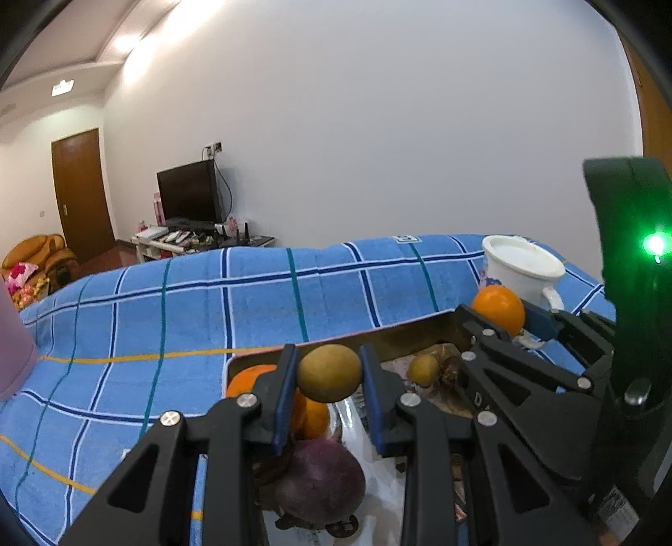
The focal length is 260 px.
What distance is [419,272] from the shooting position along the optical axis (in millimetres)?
295

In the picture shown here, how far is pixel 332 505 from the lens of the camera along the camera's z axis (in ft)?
0.283

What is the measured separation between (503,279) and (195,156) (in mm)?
2066

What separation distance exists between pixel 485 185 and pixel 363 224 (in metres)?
0.631

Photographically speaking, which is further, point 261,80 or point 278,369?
point 261,80

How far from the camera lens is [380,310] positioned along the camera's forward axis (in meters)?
0.280

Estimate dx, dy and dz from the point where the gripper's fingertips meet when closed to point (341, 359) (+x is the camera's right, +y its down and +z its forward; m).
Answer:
(0.005, -0.005, -0.026)

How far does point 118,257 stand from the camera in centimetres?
270.5

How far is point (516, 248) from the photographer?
0.755 feet

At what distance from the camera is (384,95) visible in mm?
902

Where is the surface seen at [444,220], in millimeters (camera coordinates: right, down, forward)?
(523, -304, 1056)

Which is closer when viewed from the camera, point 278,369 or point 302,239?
point 278,369

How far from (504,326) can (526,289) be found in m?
0.093

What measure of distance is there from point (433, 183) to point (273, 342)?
1.051 metres

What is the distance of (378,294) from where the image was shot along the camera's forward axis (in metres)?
0.282

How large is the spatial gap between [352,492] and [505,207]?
3.864 ft

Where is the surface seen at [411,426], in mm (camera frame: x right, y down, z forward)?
(26, 44, 70)

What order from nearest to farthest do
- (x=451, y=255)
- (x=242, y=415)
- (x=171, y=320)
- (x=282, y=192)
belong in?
(x=242, y=415) → (x=171, y=320) → (x=451, y=255) → (x=282, y=192)

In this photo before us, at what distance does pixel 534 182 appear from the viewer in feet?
2.494

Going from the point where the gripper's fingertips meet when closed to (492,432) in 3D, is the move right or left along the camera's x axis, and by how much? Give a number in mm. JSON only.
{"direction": "right", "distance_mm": 50}

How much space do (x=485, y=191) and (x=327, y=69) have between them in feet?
3.133

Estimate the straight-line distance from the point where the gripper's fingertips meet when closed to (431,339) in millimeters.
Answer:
135

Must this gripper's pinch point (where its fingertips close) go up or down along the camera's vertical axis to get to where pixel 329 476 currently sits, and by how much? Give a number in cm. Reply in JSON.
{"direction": "down", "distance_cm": 5.2}

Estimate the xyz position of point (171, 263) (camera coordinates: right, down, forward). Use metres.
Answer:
(-0.199, -0.030, 0.278)

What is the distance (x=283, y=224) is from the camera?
1.484 m

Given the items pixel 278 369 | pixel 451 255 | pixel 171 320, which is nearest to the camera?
pixel 278 369

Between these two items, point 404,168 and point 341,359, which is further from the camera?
point 404,168
